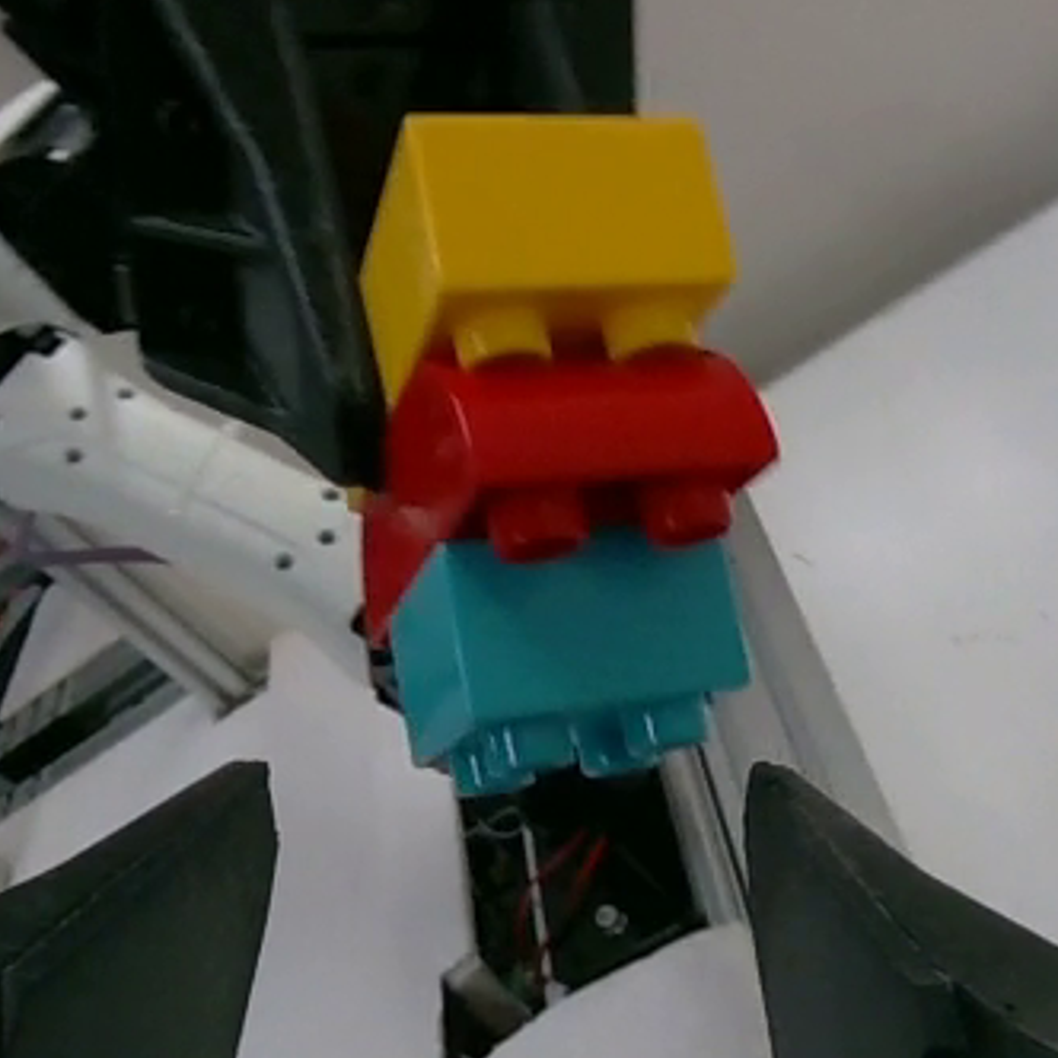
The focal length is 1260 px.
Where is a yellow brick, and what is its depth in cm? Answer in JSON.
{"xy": [530, 234], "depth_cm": 12.0}
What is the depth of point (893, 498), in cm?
60.7
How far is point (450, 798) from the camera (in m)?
0.650
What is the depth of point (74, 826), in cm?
88.2
